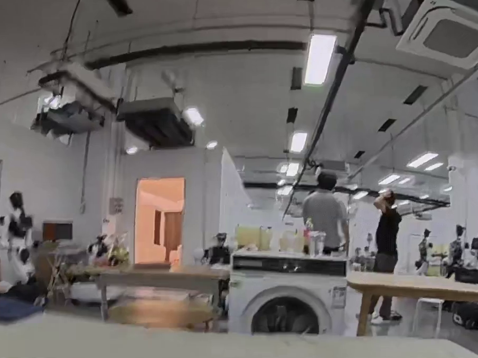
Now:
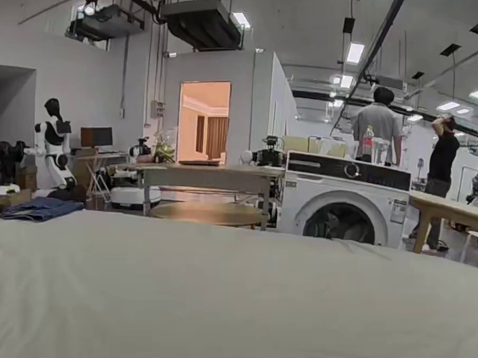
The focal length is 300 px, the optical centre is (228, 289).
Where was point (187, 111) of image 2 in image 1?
[144, 207]
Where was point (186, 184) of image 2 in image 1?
[140, 284]
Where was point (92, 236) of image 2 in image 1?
[53, 343]
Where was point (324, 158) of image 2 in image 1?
[264, 257]
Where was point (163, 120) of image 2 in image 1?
[121, 216]
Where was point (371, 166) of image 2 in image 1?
[308, 260]
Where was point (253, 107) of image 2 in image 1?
[205, 201]
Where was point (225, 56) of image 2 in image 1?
[178, 153]
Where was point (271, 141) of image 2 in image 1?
[221, 237]
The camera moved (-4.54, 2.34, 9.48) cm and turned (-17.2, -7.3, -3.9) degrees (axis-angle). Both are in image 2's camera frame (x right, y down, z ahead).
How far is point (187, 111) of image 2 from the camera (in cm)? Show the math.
In image 1: (144, 207)
Lens distortion: too large to triangulate
Depth ≈ 598.2 cm
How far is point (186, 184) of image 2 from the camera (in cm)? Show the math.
In image 1: (140, 284)
Lens distortion: too large to triangulate
Depth ≈ 158.3 cm
